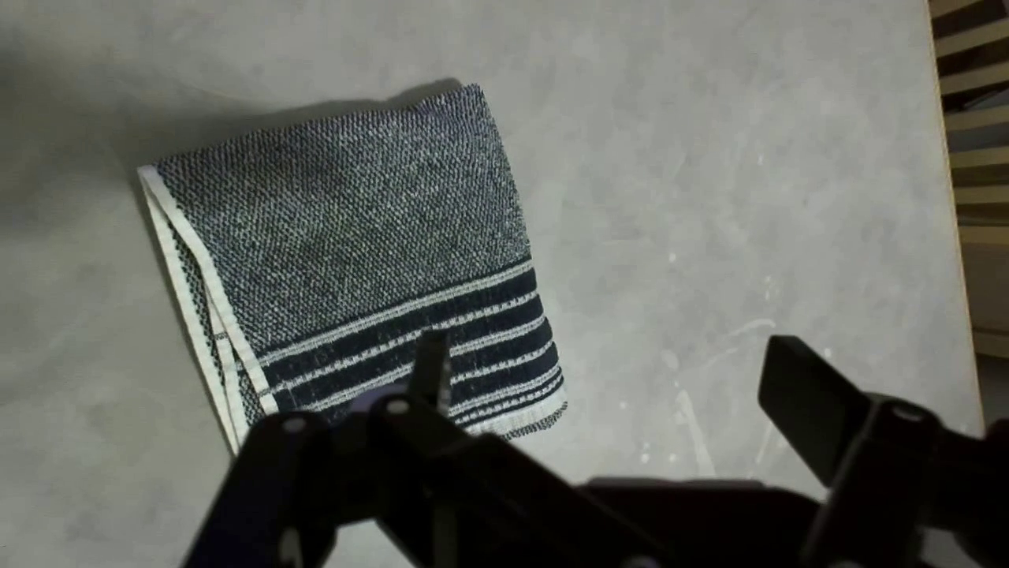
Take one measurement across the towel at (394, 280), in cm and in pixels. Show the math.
Real size: about 22.5 cm
Endpoints: (188, 333), (529, 247)
Apparent size = sqrt((529 - 188)^2 + (333 - 247)^2) = 352 px
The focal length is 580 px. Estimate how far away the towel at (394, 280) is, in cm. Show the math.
Distance from the camera = focal length * real size / apparent size = 580 * 22.5 / 352 = 37.1 cm
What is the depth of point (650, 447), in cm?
50.1
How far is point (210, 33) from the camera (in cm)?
34.2
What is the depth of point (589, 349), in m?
0.465
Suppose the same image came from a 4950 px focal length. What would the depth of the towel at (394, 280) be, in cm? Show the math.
Distance from the camera = focal length * real size / apparent size = 4950 * 22.5 / 352 = 316.4 cm
